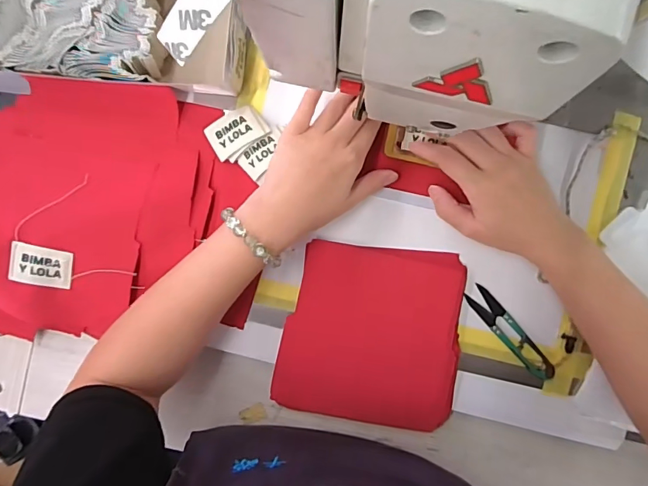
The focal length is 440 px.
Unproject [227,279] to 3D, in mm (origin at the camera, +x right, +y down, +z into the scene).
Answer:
(-79, 30, 358)

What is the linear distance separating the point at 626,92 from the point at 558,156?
86mm

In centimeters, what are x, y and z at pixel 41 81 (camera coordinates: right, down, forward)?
(-26.2, -15.0, 40.4)

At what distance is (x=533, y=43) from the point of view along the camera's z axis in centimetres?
16.3

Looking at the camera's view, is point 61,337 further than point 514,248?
Yes

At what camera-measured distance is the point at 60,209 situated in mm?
380

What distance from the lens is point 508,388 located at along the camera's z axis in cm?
41.3

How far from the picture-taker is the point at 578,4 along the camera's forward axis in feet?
0.474

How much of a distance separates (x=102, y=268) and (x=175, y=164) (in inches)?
4.43

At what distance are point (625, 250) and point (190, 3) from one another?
16.05 inches

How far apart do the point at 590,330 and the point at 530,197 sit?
0.118 m

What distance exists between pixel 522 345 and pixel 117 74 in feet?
1.424

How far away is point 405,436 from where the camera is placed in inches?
17.02

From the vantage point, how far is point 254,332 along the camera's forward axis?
415mm

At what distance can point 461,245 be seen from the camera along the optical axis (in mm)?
404

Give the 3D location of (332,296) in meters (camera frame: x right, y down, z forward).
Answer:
(0.008, 0.049, 0.396)

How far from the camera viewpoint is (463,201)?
14.70 inches

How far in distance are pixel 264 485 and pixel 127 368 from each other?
13.8 centimetres

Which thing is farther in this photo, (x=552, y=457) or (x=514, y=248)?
(x=552, y=457)

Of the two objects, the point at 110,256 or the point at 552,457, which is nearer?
the point at 110,256

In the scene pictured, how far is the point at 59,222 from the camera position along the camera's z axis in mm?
379
